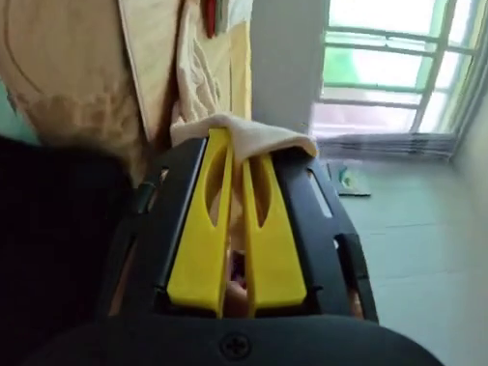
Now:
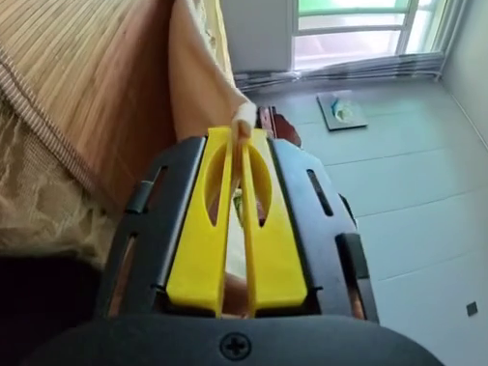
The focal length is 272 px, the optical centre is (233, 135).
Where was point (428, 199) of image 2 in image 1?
[422, 272]
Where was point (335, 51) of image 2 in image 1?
[354, 123]
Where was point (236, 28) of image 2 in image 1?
[264, 89]
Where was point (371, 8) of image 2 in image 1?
[391, 86]
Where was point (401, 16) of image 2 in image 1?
[418, 97]
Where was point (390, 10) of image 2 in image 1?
[409, 89]
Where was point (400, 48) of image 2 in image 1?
[414, 127]
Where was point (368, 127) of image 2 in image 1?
[373, 197]
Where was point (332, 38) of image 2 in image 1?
[352, 110]
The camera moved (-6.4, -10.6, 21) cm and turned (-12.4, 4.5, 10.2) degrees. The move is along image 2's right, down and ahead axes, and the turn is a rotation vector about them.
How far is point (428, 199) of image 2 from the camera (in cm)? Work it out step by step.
Same point in image 1: (422, 272)
Lens distortion: too large to triangulate
Depth ≈ 219.3 cm
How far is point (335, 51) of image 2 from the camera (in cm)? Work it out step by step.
Same point in image 1: (354, 123)
Lens distortion: too large to triangulate
Depth ≈ 303.1 cm
